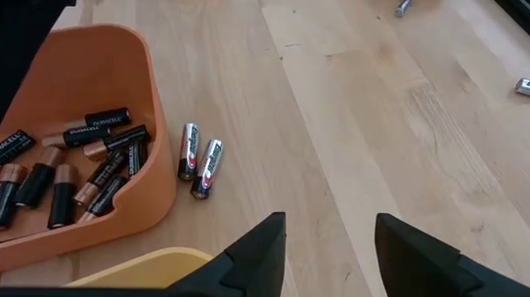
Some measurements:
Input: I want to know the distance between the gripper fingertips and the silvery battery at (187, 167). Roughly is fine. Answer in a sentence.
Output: From the fingertips, the distance to the silvery battery at (187, 167) comes to 0.17 m.
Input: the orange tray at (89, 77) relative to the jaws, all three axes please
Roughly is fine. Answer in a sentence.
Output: My fingers reach the orange tray once I move 0.18 m left, 0.04 m up and 0.16 m forward.
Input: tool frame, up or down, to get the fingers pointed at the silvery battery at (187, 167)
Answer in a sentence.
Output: For pointing at the silvery battery at (187, 167), the required vertical shift in gripper coordinates is down.
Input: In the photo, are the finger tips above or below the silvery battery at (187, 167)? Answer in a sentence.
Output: The finger tips appear below the silvery battery at (187, 167) in the photo.
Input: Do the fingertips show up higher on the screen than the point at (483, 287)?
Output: Yes.
